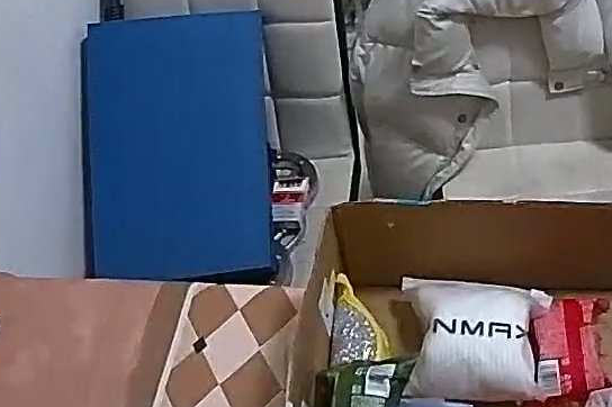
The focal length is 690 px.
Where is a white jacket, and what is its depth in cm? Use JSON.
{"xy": [574, 36], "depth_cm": 101.6}
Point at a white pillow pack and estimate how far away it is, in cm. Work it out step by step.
Pixel: (477, 341)
Edges: (477, 283), (477, 400)
Apparent size = 400 − 283 = 117 px
Physical size ≈ 9.5 cm
Depth = focal length × physical size ÷ apparent size = 690 × 9.5 ÷ 117 = 56.0 cm
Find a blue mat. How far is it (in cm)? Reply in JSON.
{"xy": [173, 142], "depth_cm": 98.6}
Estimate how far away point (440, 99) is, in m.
1.057
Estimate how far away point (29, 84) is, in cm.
82.1
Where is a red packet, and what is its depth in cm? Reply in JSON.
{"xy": [567, 344], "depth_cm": 54.0}
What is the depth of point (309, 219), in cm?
110.3
